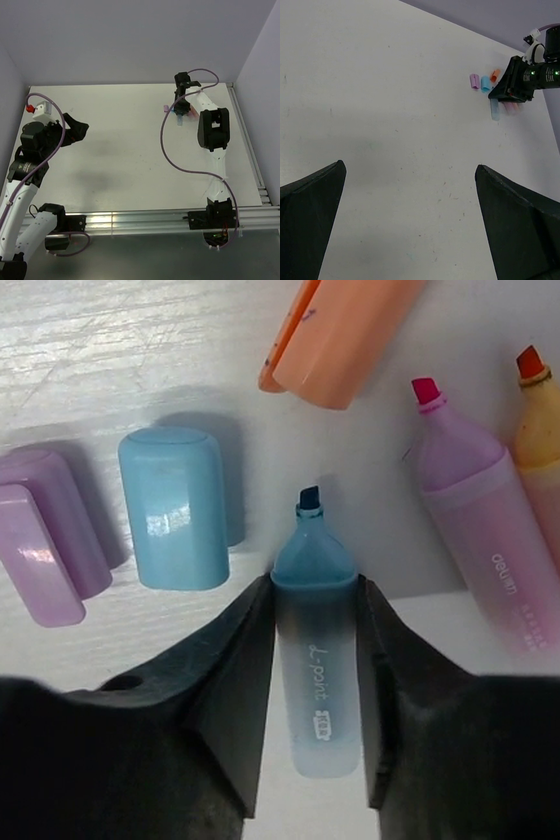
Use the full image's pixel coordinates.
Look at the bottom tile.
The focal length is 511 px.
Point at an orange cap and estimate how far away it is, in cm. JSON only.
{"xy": [350, 303], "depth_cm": 9.8}
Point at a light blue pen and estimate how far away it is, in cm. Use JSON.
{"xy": [317, 646], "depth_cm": 14.5}
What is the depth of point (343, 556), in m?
0.140
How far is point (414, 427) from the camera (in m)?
0.129
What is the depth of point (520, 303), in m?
0.116
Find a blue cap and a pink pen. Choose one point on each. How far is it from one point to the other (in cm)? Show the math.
Blue cap: pixel (174, 508), depth ≈ 12.0 cm
Pink pen: pixel (490, 529), depth ≈ 12.8 cm
Offset in the image plane ≈ 7.7 cm
Depth offset = 12.8 - 12.0 = 0.8 cm
Straight-line distance = sqrt(offset in the image plane^2 + depth offset^2) = sqrt(7.7^2 + 0.8^2) = 7.7 cm
